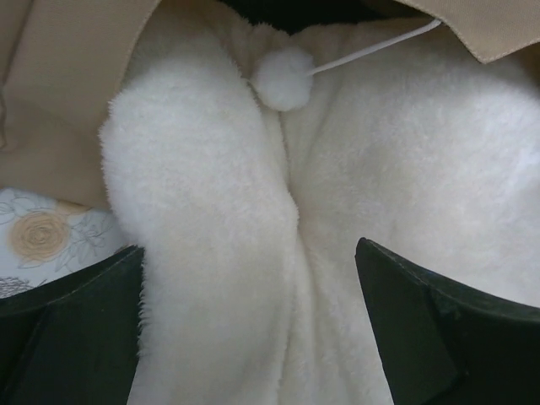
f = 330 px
Along the gripper's forward direction, how far do the fingertips have left to the pet tent at (x=66, y=50) (centimetres)? Leave out the unit.
7.0
How far do I need to slide sideways to line up with the pet tent at (x=66, y=50) (centimetres)? Leave out the unit. Use signs: + is left.
9.0
